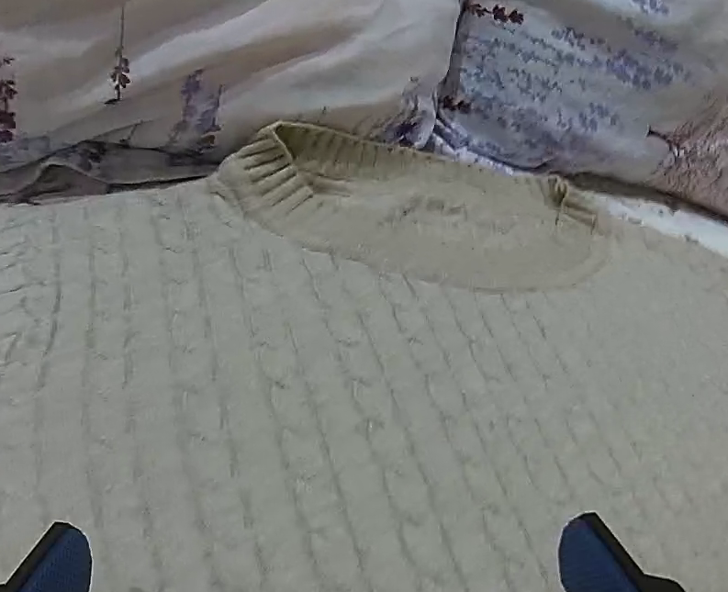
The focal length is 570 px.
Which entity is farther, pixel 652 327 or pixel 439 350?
pixel 652 327

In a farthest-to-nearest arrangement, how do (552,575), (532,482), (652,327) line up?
(652,327) → (532,482) → (552,575)

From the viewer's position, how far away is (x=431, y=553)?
0.156 metres

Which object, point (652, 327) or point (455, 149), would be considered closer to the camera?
point (652, 327)

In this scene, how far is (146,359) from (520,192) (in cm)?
23.9

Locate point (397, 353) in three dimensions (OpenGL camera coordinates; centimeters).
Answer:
(1.3, -2.1, -21.3)

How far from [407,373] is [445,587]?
0.081 meters

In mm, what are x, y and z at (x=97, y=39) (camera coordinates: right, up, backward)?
(-108, 111, -204)

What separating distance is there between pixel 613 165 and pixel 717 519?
262 mm

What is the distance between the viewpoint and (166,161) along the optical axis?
26.1 cm

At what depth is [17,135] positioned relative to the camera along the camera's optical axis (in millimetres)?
216

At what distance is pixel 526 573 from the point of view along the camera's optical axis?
15.8 cm

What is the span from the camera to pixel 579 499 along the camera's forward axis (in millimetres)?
184

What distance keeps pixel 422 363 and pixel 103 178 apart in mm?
178

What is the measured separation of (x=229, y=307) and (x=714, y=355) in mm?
249

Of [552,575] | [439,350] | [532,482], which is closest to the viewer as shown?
[552,575]

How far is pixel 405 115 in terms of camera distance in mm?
296

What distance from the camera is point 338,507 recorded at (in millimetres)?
161

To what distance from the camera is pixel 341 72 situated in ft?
0.846

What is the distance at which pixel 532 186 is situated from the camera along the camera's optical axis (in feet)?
1.108

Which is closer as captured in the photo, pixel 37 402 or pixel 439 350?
pixel 37 402

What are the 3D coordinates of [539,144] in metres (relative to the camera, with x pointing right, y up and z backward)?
(0.113, 0.100, -0.350)

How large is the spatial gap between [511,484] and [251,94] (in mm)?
197
